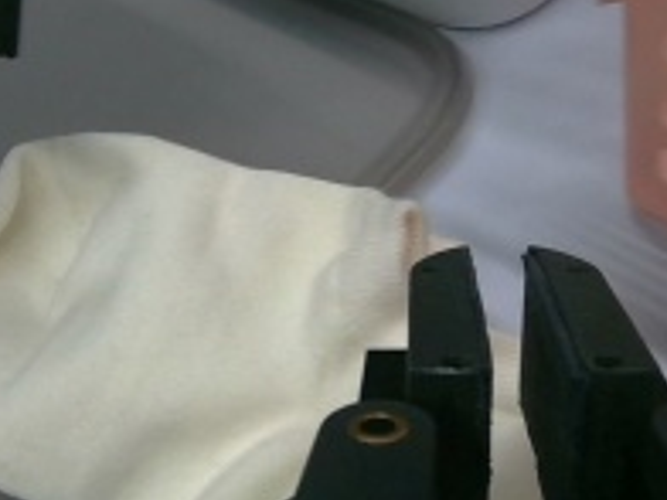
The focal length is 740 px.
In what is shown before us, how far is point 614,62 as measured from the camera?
0.192 metres

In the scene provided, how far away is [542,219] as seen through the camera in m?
0.169

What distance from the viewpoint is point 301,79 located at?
0.220 metres

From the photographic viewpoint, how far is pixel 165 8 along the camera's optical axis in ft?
0.854

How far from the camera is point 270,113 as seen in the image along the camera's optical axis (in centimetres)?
21.4

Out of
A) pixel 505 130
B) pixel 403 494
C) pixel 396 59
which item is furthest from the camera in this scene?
pixel 396 59

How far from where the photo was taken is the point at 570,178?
17.4cm

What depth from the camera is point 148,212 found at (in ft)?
0.518

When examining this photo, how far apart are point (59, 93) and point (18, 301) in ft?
0.347

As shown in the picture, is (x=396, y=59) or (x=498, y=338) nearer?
(x=498, y=338)

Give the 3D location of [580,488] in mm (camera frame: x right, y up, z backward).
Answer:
(26, -25, -73)

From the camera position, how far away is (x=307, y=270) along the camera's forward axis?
14.3cm

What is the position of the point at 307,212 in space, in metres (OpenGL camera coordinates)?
(-0.005, 0.007, -0.149)

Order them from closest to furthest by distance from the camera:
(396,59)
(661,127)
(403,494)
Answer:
(403,494) < (661,127) < (396,59)

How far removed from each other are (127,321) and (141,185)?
35 mm

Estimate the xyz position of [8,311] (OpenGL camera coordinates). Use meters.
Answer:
(-0.065, -0.013, -0.159)

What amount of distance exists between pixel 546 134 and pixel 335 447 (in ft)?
0.453

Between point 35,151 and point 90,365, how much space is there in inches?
2.16

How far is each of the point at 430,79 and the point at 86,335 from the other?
11.2 centimetres

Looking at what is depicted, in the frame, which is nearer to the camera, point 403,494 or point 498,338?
point 403,494

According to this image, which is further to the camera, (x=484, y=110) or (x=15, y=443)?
(x=484, y=110)

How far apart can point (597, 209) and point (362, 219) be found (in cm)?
6.1

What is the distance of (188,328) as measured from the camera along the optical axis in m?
0.140
